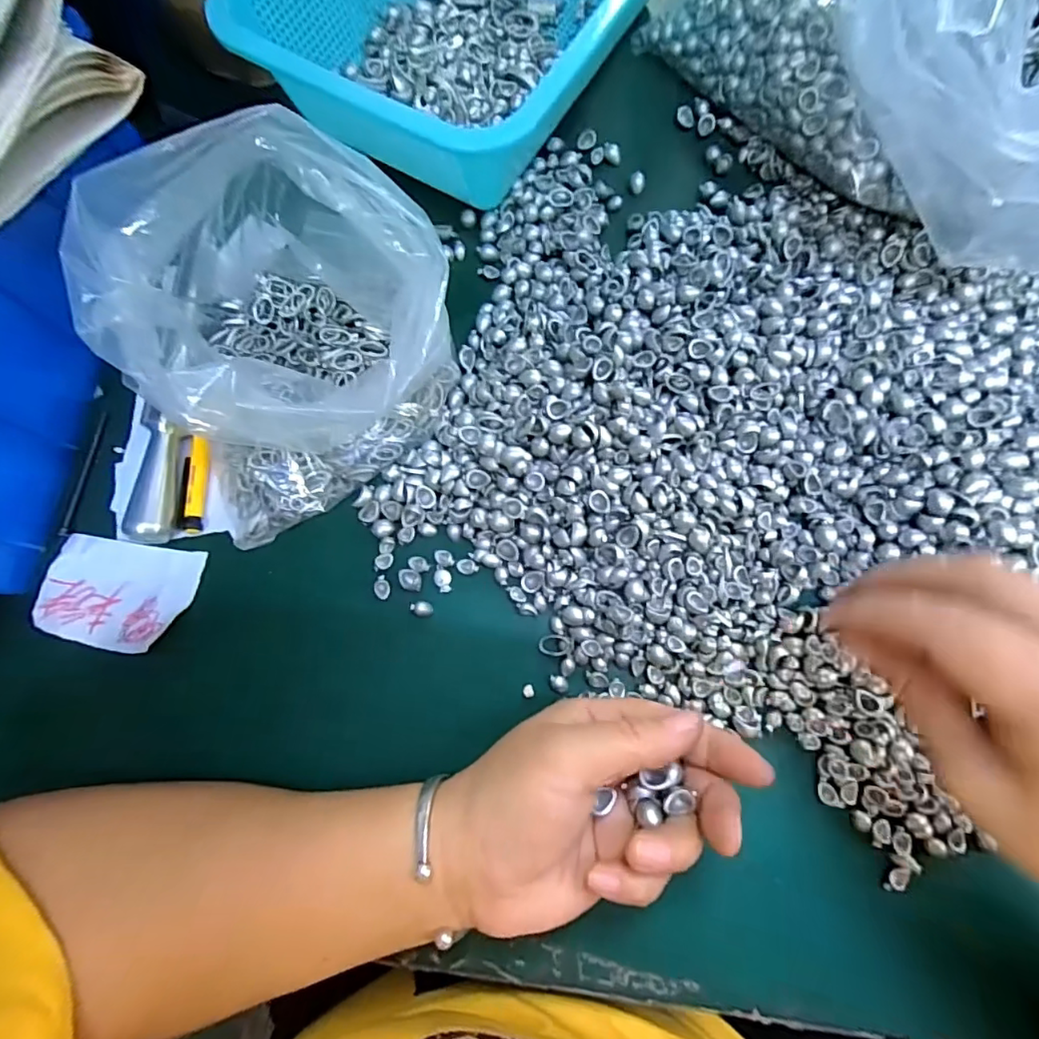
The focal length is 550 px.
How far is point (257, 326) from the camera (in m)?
0.215
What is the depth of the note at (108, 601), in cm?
27.6
